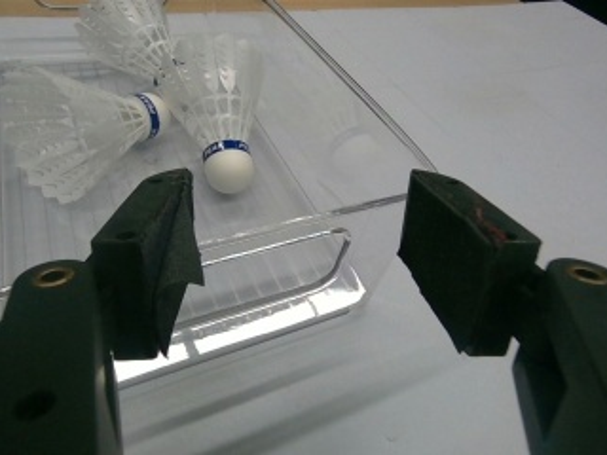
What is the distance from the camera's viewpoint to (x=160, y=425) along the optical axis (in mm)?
142

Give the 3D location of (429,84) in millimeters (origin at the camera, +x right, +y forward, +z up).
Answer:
(110, 367, 126)

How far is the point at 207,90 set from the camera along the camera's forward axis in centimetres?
21.3

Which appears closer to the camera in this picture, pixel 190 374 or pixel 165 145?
pixel 190 374

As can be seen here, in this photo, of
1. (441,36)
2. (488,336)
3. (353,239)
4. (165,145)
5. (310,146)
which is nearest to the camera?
(488,336)

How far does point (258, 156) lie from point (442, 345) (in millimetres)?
148

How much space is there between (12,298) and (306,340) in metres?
0.128

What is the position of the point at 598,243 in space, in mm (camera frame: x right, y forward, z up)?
(181, 263, -10)

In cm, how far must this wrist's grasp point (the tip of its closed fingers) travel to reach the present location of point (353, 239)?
3.8

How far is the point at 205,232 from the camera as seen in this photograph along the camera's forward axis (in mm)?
207

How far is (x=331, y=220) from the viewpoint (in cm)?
12.4

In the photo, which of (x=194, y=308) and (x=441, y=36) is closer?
(x=194, y=308)

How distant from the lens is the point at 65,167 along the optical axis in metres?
0.190

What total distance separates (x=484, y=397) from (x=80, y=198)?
0.211m

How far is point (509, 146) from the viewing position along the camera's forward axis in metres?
0.320

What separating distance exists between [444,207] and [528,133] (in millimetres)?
297

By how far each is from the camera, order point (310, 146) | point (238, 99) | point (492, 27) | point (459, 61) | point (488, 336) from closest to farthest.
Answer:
point (488, 336) → point (238, 99) → point (310, 146) → point (459, 61) → point (492, 27)

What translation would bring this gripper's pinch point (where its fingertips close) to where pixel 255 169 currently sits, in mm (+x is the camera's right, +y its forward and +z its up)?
(-28, 138, 30)

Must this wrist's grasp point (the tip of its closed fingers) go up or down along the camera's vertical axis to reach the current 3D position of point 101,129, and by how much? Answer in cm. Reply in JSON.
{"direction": "up", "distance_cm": 4.0}

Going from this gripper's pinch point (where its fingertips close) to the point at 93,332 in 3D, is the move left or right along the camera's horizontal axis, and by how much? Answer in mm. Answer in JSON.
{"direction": "left", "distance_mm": 30}

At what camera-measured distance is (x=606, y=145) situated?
0.352 metres

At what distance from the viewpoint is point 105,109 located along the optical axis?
187 millimetres

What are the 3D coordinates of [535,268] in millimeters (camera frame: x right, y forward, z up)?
(45, 81, -8)

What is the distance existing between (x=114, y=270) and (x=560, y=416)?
77 millimetres

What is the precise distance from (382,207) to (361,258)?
31 millimetres

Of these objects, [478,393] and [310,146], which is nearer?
[478,393]

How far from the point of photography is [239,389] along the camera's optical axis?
0.157 metres
